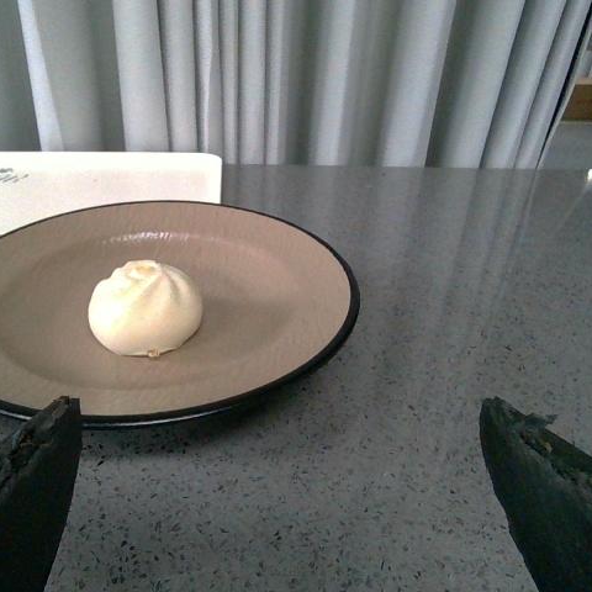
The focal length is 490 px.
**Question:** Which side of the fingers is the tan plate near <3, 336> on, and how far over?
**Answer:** Close to 12.5 centimetres to the left.

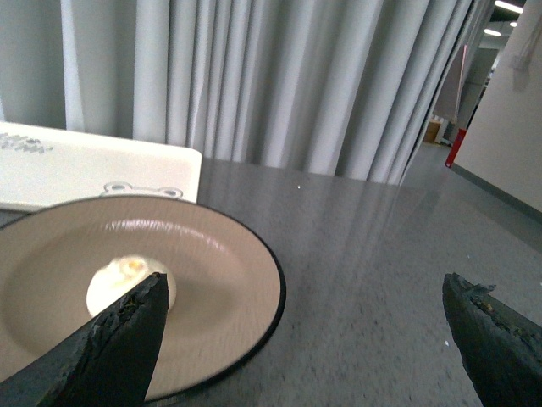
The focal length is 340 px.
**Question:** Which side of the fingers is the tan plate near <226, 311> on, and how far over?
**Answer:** Close to 4.1 centimetres to the left.

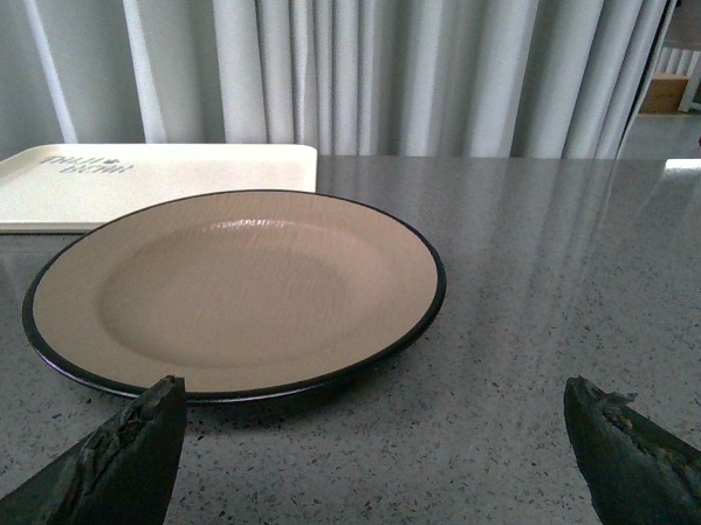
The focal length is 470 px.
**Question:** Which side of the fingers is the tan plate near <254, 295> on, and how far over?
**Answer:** Close to 5.4 centimetres to the left.

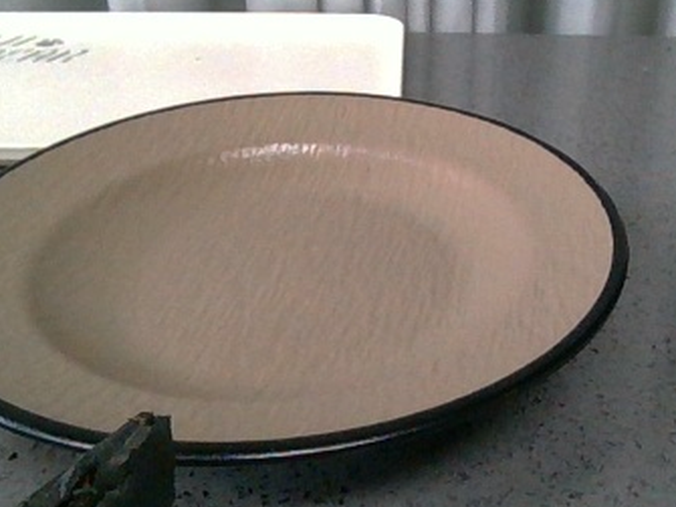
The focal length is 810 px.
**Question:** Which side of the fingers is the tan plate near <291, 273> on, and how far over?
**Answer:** Close to 5.4 centimetres to the left.

